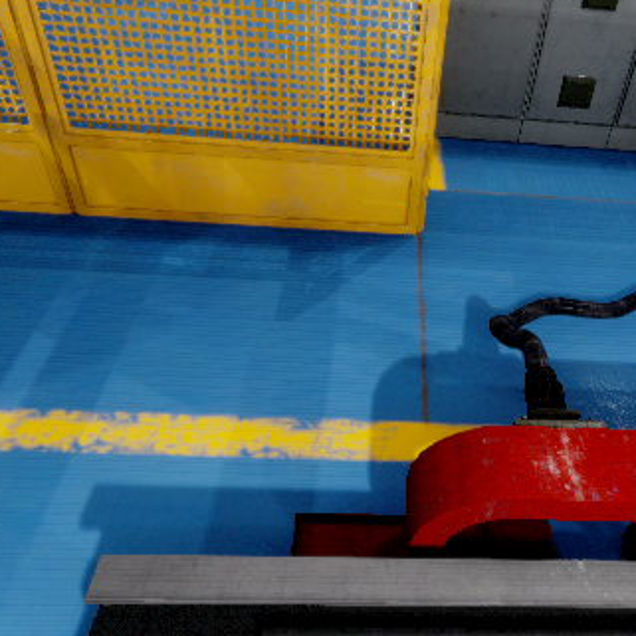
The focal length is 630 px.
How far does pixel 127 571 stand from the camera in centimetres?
202

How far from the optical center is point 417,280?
3478 mm

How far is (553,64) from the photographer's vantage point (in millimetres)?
4123

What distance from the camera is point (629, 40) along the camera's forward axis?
393cm

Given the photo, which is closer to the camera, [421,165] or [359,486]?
[359,486]

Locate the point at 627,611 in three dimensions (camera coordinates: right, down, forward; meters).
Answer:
(0.98, 0.91, 1.95)

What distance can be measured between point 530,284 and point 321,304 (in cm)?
117

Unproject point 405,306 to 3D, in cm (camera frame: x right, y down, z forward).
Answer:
(48, -7, 333)

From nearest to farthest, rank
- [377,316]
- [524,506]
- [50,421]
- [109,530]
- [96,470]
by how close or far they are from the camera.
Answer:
1. [524,506]
2. [109,530]
3. [96,470]
4. [50,421]
5. [377,316]

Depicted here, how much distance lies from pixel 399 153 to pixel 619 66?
1992 mm

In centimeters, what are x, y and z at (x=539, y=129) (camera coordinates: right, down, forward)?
(170, -144, 451)

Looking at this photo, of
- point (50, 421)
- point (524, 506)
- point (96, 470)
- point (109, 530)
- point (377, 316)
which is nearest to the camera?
point (524, 506)

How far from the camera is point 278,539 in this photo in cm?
247

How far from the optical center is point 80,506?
2.61m

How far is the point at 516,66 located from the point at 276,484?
326cm

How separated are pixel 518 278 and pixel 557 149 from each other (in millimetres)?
1661

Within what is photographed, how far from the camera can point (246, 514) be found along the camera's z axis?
2547 millimetres

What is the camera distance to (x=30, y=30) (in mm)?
3189

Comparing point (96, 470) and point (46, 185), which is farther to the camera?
point (46, 185)

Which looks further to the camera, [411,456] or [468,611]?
[411,456]

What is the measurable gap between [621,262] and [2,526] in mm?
3248

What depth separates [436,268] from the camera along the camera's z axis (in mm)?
3547

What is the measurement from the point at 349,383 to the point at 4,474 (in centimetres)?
136
